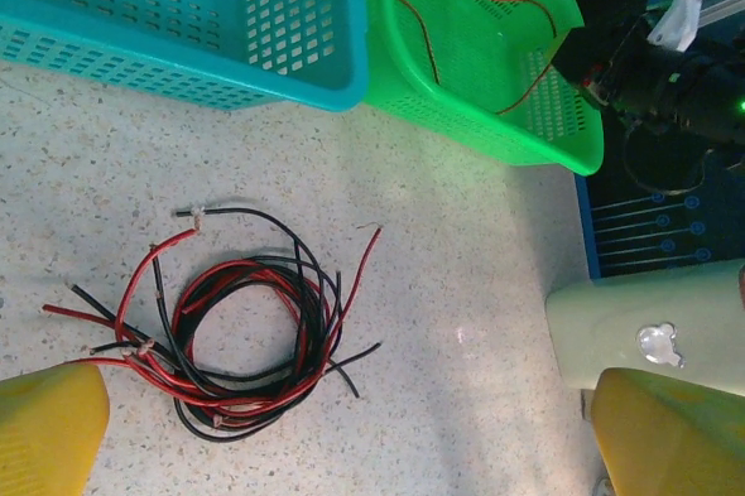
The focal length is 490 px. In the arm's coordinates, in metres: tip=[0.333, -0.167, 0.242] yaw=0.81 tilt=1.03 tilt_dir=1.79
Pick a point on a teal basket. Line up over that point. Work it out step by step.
Teal basket: at (224, 10)
Spot straight below the gripper: (52, 378)
Offset right in the image ≈ 0.069 m
Offset up in the image ≈ 0.267 m
Image right, in the arm's axes = (cos(yaw), sin(yaw)) = (cos(0.81), sin(0.81)) = (0.689, 0.724)
Image up, in the arm's axes = (-sin(yaw), cos(yaw)) = (-0.724, 0.689)
Move = offset right × image right + offset up × image up = 0.069 × (0.689, 0.724) + 0.267 × (-0.724, 0.689) = (-0.146, 0.234) m
New position = tip + move = (0.333, -0.167) + (-0.146, 0.234) = (0.187, 0.067) m
Length of the move = √((-0.146)² + 0.234²) = 0.276 m
Lined up before the move (within 0.02 m)? 0.276 ≥ 0.02, so no
